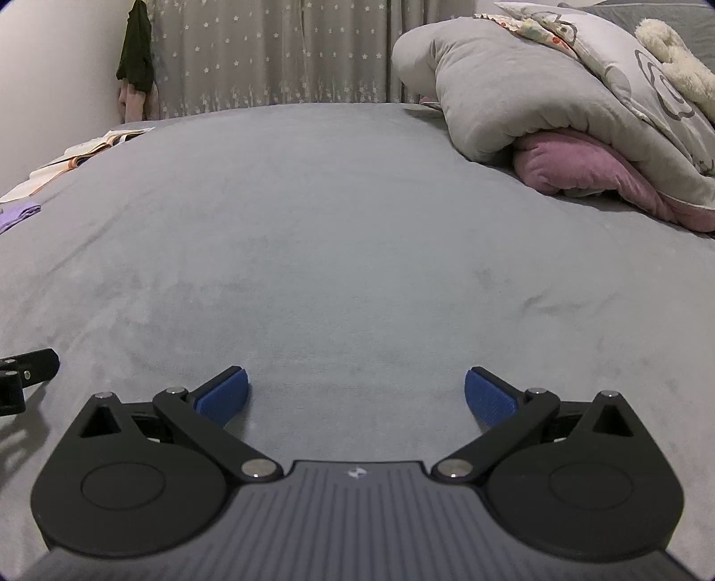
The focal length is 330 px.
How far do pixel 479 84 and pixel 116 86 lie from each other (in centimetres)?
248.7

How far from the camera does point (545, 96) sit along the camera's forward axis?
1.007 feet

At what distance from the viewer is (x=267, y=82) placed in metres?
1.86

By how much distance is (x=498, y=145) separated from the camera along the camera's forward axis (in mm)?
396

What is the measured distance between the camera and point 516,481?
0.162ft

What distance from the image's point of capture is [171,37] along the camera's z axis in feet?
4.93

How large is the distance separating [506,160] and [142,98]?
235.5cm

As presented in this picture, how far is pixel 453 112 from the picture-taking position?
1.366 feet

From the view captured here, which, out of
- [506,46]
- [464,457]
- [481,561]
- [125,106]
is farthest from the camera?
[125,106]

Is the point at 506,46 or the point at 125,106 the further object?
the point at 125,106

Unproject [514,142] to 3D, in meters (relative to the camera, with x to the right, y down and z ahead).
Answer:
(0.206, -0.205, 0.380)

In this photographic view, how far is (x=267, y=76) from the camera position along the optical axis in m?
1.83

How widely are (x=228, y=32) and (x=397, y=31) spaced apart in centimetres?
115.7

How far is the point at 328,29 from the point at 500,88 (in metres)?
2.05

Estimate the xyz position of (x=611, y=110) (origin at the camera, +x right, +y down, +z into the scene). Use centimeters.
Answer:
(31.5, -23.2, 27.9)

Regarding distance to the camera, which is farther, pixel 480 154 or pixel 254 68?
pixel 254 68

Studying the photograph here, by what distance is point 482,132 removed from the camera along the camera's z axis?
0.39 meters
